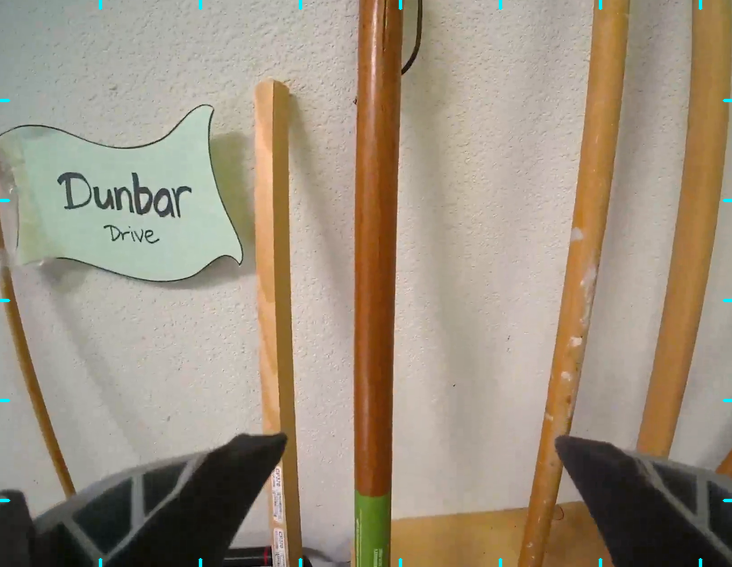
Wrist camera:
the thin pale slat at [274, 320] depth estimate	34.6 centimetres
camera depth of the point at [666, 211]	39.9 centimetres
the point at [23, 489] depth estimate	60.2 centimetres
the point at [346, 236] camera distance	41.9 centimetres
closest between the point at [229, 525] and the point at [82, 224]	the point at [229, 525]
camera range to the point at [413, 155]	38.5 centimetres
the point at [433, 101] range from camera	36.5 centimetres
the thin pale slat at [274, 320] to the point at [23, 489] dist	59.9 centimetres
